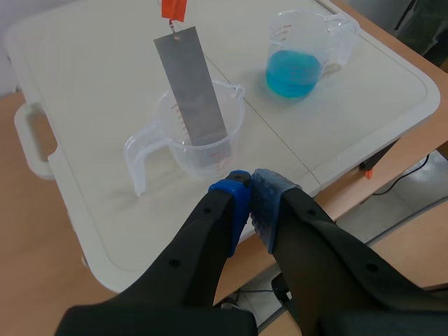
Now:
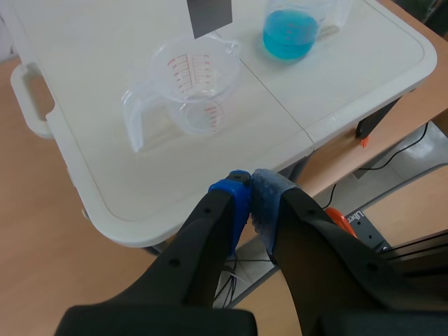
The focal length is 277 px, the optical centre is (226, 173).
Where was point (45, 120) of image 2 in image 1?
[46, 161]
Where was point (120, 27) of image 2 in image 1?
[125, 66]
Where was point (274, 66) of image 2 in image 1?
[278, 105]
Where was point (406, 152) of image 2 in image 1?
[410, 177]
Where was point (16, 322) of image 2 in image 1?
out of view
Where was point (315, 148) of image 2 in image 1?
[321, 189]
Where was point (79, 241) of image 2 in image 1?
[77, 279]
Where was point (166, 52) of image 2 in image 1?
[170, 97]
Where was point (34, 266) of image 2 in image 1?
[29, 307]
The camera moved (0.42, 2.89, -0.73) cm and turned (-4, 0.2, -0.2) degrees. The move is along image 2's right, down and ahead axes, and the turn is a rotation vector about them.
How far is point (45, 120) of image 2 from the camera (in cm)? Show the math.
Same point in image 1: (46, 161)
Lens distortion: small
Corrected for the turn = (46, 161) rotated by (4, -0.2, 0.2) degrees = (44, 141)
Disparity in y = 141 - 120 = 21 px
Pixels from centre = 141 - 173 = -32 px
Depth = (focal length * move down - pixels from centre * move ahead) / disparity = (277 * 2.89 - (-32) * (-0.73)) / 21 = (800.53 - 23.36) / 21 = 777.17 / 21 = 37.0 cm
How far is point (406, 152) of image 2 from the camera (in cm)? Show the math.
Same point in image 1: (410, 177)
Lens distortion: small
Corrected for the turn = (410, 177) rotated by (4, -0.2, 0.2) degrees = (409, 158)
Disparity in y = 158 - 152 = 6 px, too small to triangulate
Depth by eye ≈ 131.3 cm
